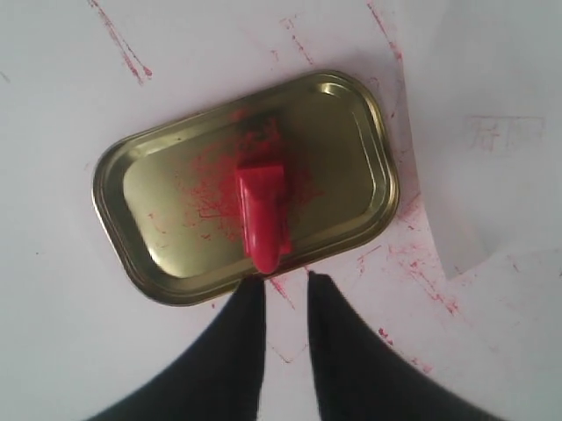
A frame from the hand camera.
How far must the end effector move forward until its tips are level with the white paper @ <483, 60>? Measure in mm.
~110 millimetres.
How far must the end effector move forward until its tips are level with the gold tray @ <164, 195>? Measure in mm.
~90 millimetres.
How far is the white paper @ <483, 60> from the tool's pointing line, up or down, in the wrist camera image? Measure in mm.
57 millimetres up.
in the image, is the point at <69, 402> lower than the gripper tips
Yes.
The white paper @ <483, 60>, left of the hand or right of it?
Right.
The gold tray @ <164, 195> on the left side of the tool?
Yes.
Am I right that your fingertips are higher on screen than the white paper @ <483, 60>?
No.
